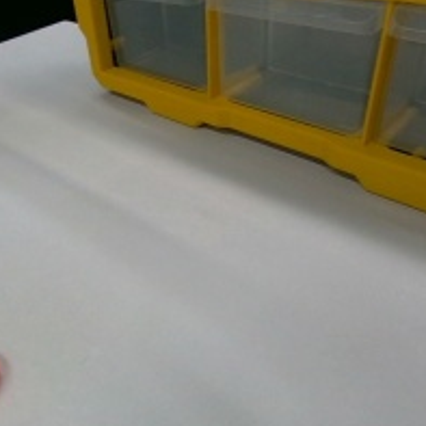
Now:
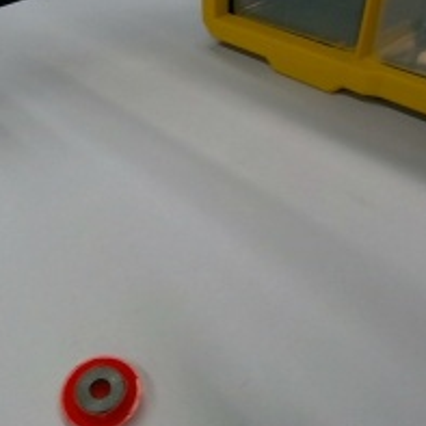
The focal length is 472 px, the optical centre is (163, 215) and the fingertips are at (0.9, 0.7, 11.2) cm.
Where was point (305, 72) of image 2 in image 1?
[174, 112]
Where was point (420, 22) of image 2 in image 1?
[264, 67]
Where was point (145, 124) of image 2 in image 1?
[36, 163]
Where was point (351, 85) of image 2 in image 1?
[208, 120]
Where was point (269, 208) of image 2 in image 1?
[129, 224]
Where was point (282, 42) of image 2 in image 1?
[155, 88]
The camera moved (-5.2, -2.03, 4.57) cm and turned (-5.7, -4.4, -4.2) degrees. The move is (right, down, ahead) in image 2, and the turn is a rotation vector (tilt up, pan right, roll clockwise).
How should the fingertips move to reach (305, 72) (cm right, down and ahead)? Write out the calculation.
Same point in image 1: (174, 112)
Lens distortion: small
Without the rotation = (174, 112) rotated by (5.7, 4.4, 4.2) degrees = (221, 63)
Shift in x = 221 - 305 = -84 px
Pixels from centre = 221 - 163 = 58 px
Depth = (focal length * move right - pixels from centre * move ahead) / shift = (472 * (-5.2) - 58 * 4.57) / (-84) = (-2454.4 - 265.06) / (-84) = -2719.46 / (-84) = 32.4 cm
Right of the camera = (x - centre x) * depth / focal length = (305 - 163) * 32.4 / 472 = 9.7 cm
Down from the camera = (y - centre y) * depth / focal length = (72 - 215) * 32.4 / 472 = -9.8 cm
Offset = (right, down, depth) - fingertips = (9.7, -9.8, 32.4) - (0.9, 0.7, 11.2) = (8.8, -10.5, 21.2) cm
Would closing now pinch that exact spot? no
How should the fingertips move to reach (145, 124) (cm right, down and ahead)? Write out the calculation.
Same point in image 1: (36, 163)
Lens distortion: small
Without the rotation = (36, 163) rotated by (5.7, 4.4, 4.2) degrees = (78, 108)
Shift in x = 78 - 145 = -67 px
Pixels from centre = 78 - 163 = -85 px
Depth = (focal length * move right - pixels from centre * move ahead) / shift = (472 * (-5.2) - (-85) * 4.57) / (-67) = (-2454.4 - (-388.45)) / (-67) = -2065.95 / (-67) = 30.8 cm
Right of the camera = (x - centre x) * depth / focal length = (145 - 163) * 30.8 / 472 = -1.2 cm
Down from the camera = (y - centre y) * depth / focal length = (124 - 215) * 30.8 / 472 = -5.9 cm
Offset = (right, down, depth) - fingertips = (-1.2, -5.9, 30.8) - (0.9, 0.7, 11.2) = (-2.1, -6.6, 19.6) cm
Would closing now pinch that exact spot? no
